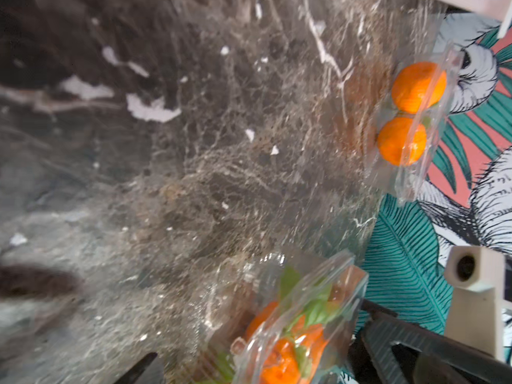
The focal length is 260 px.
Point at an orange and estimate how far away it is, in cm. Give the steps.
Position in the image: (391, 136)
Edges: (380, 130), (423, 153)
Apparent span = √((423 − 380)² + (153 − 130)²) = 49 px
Real span ≈ 6.1 cm
Depth = focal length × real span ÷ apparent span = 260 × 6.1 ÷ 49 = 32.4 cm
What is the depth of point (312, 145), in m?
0.213
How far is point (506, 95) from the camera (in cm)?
54.3
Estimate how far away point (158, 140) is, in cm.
10.2
